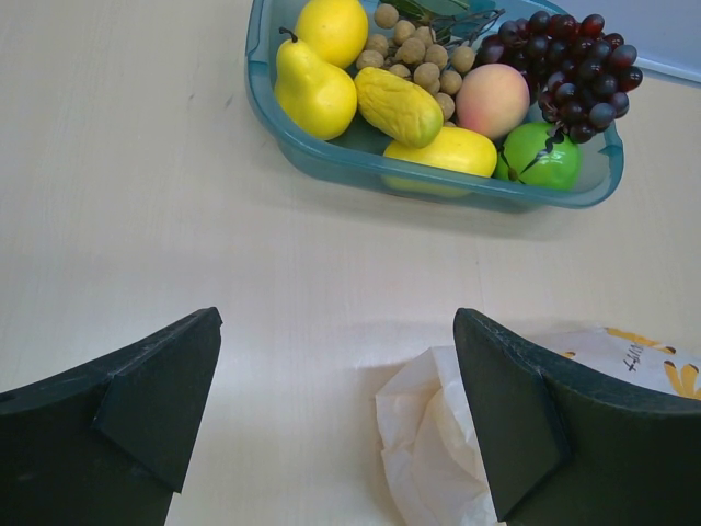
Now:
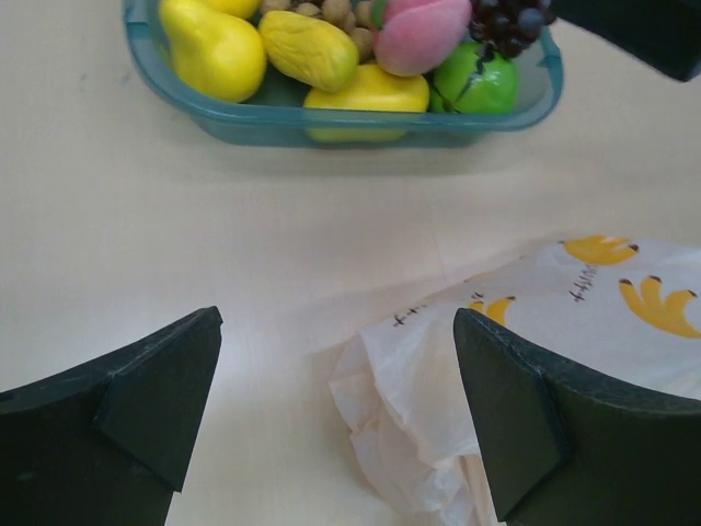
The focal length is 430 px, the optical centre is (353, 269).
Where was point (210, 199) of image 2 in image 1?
[284, 222]
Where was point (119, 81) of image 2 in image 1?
[223, 105]
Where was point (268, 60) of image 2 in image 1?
[358, 109]
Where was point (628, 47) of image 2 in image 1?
moved
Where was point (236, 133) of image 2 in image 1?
[317, 167]
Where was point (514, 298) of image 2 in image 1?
hidden
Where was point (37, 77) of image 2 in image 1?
[156, 91]
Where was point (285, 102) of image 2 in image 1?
[366, 148]
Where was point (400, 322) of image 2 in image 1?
hidden
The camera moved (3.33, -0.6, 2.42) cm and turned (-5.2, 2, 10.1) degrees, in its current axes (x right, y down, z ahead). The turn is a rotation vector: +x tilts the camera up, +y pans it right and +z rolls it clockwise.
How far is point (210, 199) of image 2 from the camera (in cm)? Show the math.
Match in image 1: (284, 222)
Lens distortion: small
With the camera's turn undone = (284, 222) rotated by (5.2, -2, -10.1) degrees = (257, 196)
Parallax in x = 257 - 210 = 47 px
Pixels from centre = 257 - 353 = -96 px
Depth = (focal length × move right - pixels from centre × move ahead) / parallax = (430 × 3.33 - (-96) × 2.42) / 47 = (1431.9 - (-232.32)) / 47 = 1664.22 / 47 = 35.4 cm
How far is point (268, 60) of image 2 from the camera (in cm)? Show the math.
Match in image 1: (358, 109)
Lens distortion: small
With the camera's turn undone = (358, 109) rotated by (5.2, -2, -10.1) degrees = (310, 66)
Parallax in x = 310 - 268 = 42 px
Pixels from centre = 310 - 353 = -43 px
Depth = (focal length × move right - pixels from centre × move ahead) / parallax = (430 × 3.33 - (-43) × 2.42) / 42 = (1431.9 - (-104.06)) / 42 = 1535.96 / 42 = 36.6 cm
